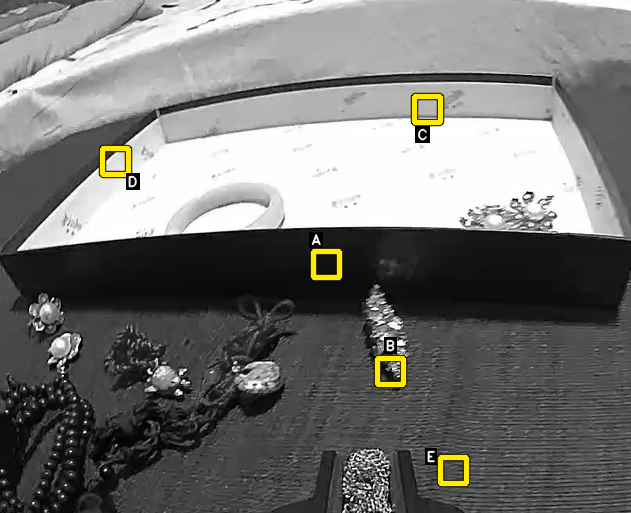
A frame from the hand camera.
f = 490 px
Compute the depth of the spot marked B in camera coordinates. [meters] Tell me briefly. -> Close to 0.163 meters.
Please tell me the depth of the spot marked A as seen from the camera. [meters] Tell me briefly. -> I'd say 0.195 meters.
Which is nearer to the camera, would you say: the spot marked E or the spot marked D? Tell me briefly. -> That would be the spot marked E.
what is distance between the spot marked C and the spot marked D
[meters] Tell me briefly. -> 0.243 meters or so.
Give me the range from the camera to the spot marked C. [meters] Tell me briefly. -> Roughly 0.349 meters.
